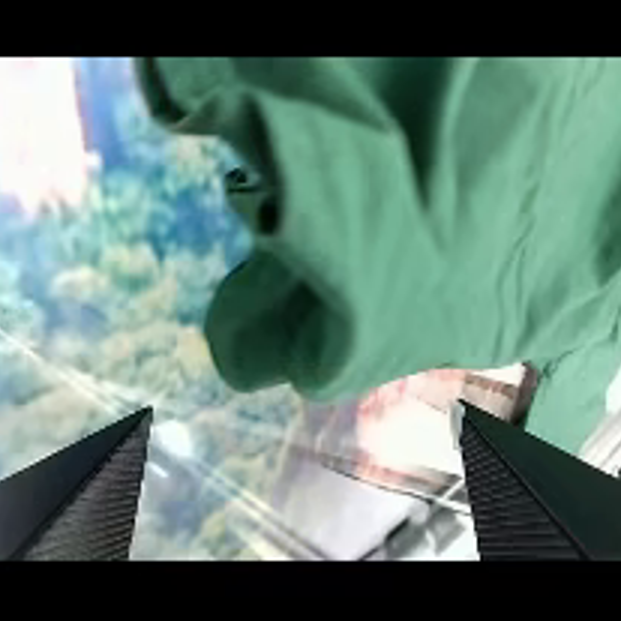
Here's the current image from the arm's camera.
camera-to-spot at 595,388 distance (centimetres): 59.5
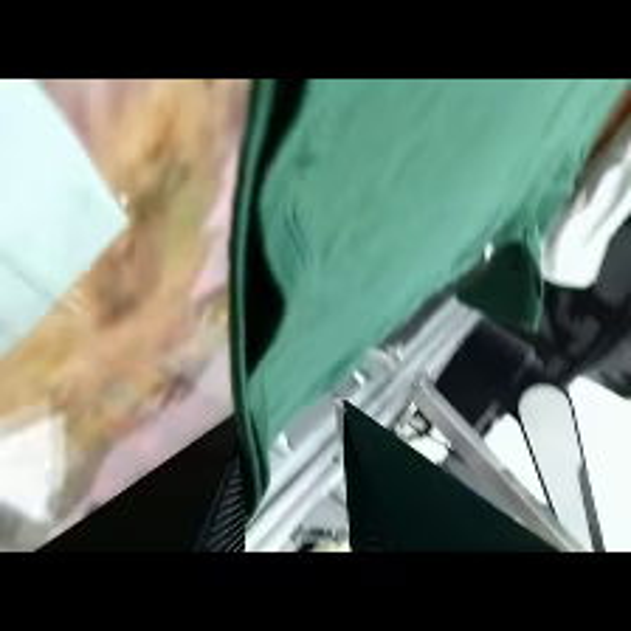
camera-to-spot at 539,350 distance (centimetres): 75.4
